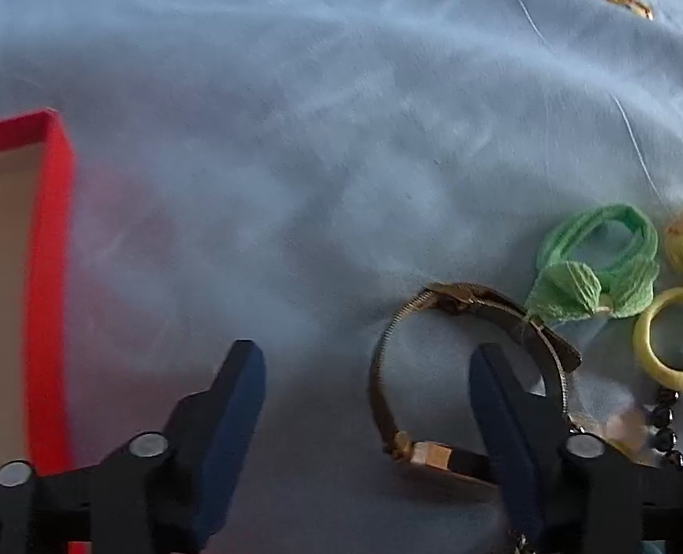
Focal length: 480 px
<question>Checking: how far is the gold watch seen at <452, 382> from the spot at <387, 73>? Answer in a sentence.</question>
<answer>The Euclidean distance from the gold watch seen at <452, 382> to the spot at <387, 73> measures 4.5 inches.</answer>
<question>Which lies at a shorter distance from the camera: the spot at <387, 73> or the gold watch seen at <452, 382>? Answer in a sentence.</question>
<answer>Of the spot at <387, 73> and the gold watch seen at <452, 382>, the lower depth value goes to the gold watch seen at <452, 382>.</answer>
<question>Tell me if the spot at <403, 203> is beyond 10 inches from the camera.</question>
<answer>No</answer>
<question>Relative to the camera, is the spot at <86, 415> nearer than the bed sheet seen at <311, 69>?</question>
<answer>Yes</answer>
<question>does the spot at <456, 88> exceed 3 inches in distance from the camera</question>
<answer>Yes</answer>
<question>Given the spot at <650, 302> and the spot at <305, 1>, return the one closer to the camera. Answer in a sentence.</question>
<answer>Of the spot at <650, 302> and the spot at <305, 1>, the one in front from the camera's view is the spot at <650, 302>.</answer>
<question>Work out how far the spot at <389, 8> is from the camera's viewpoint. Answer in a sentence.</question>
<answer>By my estimate, the spot at <389, 8> is 7.4 inches from the camera.</answer>
